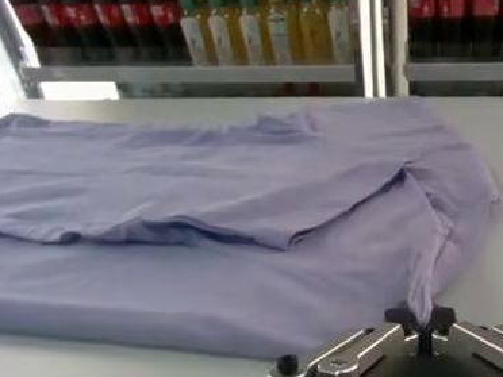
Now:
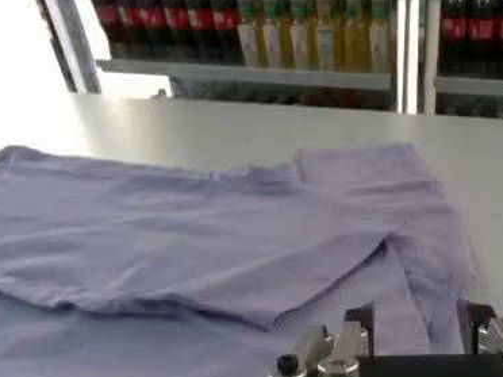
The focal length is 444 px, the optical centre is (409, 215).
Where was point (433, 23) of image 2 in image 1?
[399, 10]
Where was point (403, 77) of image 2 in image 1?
[370, 69]
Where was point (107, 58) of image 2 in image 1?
[36, 66]
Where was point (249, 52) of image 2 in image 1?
[195, 48]
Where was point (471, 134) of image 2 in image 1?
[447, 117]
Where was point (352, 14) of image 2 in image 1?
out of view
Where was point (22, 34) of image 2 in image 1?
out of view
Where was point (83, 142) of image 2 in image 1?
out of view
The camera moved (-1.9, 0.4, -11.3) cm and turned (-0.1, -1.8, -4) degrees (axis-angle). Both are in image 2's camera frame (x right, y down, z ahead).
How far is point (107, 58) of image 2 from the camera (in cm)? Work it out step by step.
Same point in image 1: (36, 66)
Lens distortion: small
Corrected for the turn = (36, 66) rotated by (0.1, 1.8, 4) degrees = (70, 44)
Disparity in x = 70 - 107 = -37 px
Pixels from centre = 70 - 409 = -339 px
Depth = (focal length × move right - pixels from centre × move ahead) / disparity = (444 × (-1.9) - (-339) × (-11.3)) / (-37) = (-843.6 - 3830.7) / (-37) = -4674.3 / (-37) = 126.3 cm
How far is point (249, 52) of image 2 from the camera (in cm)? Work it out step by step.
Same point in image 1: (195, 48)
Lens distortion: small
Corrected for the turn = (195, 48) rotated by (0.1, 1.8, 4) degrees = (224, 36)
Disparity in x = 224 - 249 = -25 px
Pixels from centre = 224 - 409 = -185 px
Depth = (focal length × move right - pixels from centre × move ahead) / disparity = (444 × (-1.9) - (-185) × (-11.3)) / (-25) = (-843.6 - 2090.5) / (-25) = -2934.1 / (-25) = 117.4 cm
